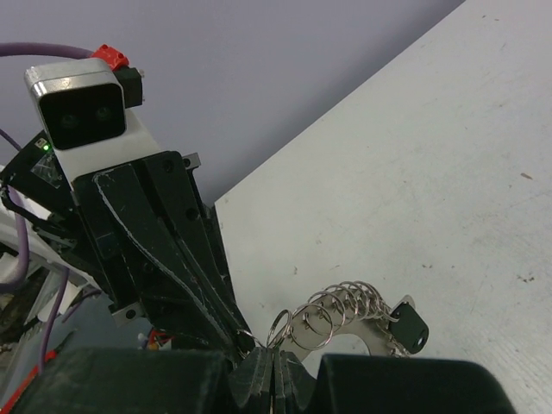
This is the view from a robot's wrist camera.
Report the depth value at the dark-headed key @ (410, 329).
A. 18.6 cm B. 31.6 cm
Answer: A
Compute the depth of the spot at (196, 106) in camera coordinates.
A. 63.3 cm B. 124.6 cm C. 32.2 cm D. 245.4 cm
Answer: A
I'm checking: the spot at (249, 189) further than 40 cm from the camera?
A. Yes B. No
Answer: A
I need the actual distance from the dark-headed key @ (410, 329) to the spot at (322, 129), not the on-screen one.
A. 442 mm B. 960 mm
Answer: A
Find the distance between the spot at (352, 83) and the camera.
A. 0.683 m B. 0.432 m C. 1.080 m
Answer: A
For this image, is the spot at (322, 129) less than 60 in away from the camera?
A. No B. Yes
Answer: B
